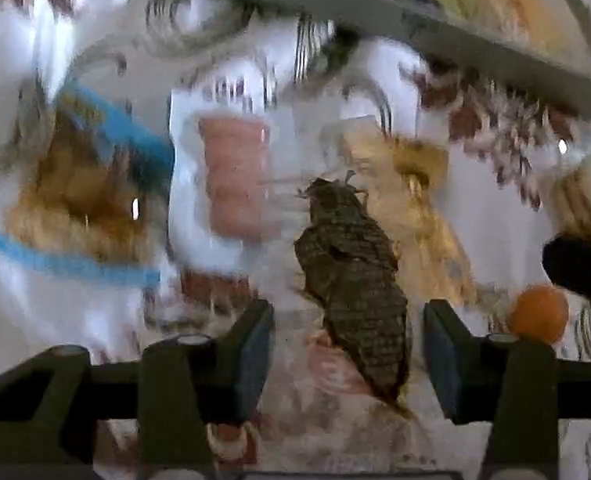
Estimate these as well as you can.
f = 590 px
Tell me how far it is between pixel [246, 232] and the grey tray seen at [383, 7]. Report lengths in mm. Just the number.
161
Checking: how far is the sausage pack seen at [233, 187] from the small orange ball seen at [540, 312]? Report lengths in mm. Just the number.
170
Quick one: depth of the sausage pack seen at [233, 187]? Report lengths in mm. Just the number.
263
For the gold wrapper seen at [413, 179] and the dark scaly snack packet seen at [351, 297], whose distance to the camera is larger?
gold wrapper
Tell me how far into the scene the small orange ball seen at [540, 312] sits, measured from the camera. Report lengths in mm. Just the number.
285
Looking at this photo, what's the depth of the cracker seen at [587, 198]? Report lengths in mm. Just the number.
176
